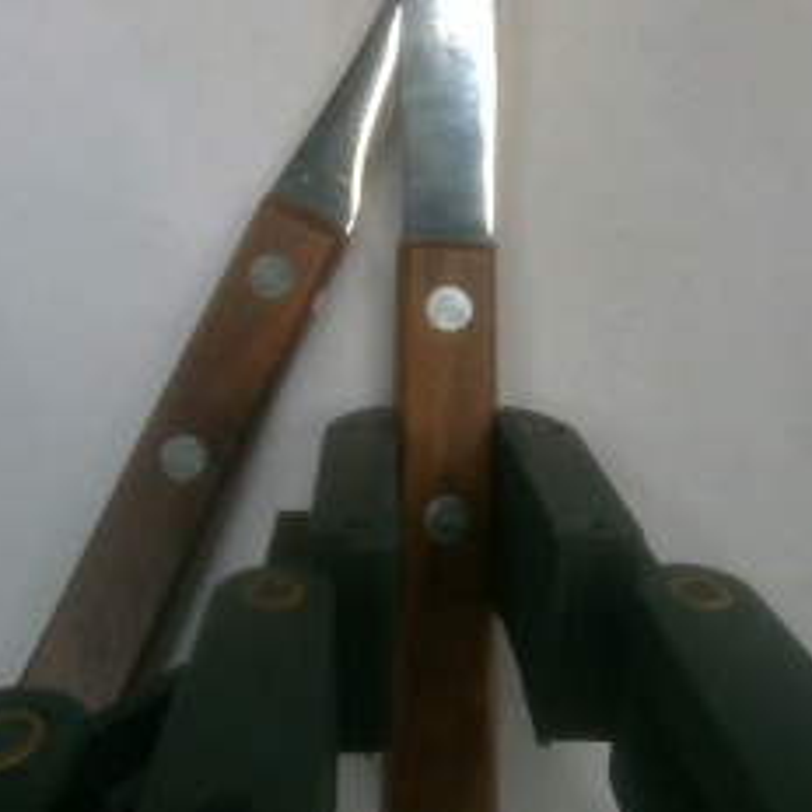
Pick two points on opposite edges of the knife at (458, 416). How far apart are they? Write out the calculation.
Real size ≈ 1.0 cm
Edge pixels: (400, 416), (491, 416)
Size in pixels = 491 - 400 = 91 px
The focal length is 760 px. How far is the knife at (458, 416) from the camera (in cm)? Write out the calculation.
Depth = focal length × real size / size in pixels = 760 × 1.0 / 91 = 8.4 cm
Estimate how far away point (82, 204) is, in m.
0.11
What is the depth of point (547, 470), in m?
0.08
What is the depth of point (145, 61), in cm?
11.4
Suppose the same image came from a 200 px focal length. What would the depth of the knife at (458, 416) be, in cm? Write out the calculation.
Depth = focal length × real size / size in pixels = 200 × 1.0 / 91 = 2.2 cm
